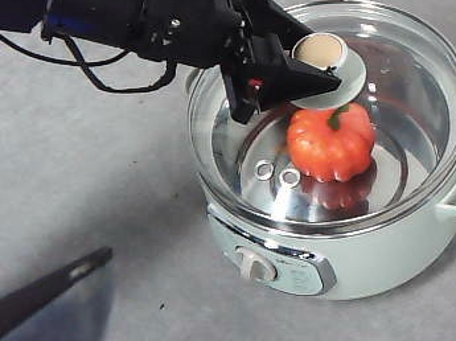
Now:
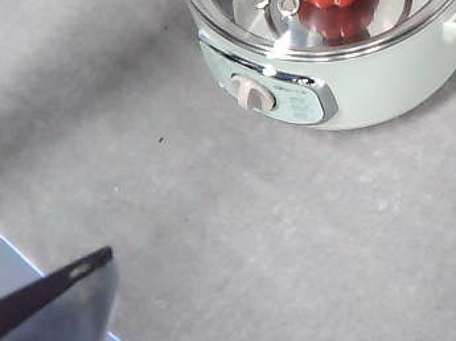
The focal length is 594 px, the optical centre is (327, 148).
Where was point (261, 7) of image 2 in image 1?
[264, 179]
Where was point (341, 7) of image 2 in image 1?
[341, 181]
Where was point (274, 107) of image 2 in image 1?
[275, 278]
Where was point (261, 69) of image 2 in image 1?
[263, 242]
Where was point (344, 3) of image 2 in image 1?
[344, 178]
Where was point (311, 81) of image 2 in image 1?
[311, 255]
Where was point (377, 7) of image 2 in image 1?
[375, 180]
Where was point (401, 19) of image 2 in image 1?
[396, 195]
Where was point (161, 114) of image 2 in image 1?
[165, 279]
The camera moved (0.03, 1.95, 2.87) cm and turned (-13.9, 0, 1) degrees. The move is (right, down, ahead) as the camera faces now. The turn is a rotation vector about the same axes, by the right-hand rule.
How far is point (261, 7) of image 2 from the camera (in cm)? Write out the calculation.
Match in image 1: (264, 179)
Lens distortion: small
Corrected for the turn = (264, 179) rotated by (13.9, 0, -1) degrees = (262, 35)
Parallax in y = 35 − 7 = 28 px
Pixels from centre = 35 − 148 = -113 px
Depth = (focal length × move down − pixels from centre × move ahead) / parallax = (594 × 1.95 − (-113) × 2.87) / 28 = (1158.3 − (-324.31)) / 28 = 1482.61 / 28 = 53.0 cm
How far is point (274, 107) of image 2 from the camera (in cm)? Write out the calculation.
Match in image 1: (275, 278)
Lens distortion: small
Corrected for the turn = (275, 278) rotated by (13.9, 0, -1) degrees = (277, 133)
Parallax in y = 133 − 107 = 26 px
Pixels from centre = 133 − 148 = -15 px
Depth = (focal length × move down − pixels from centre × move ahead) / parallax = (594 × 1.95 − (-15) × 2.87) / 26 = (1158.3 − (-43.05)) / 26 = 1201.35 / 26 = 46.2 cm
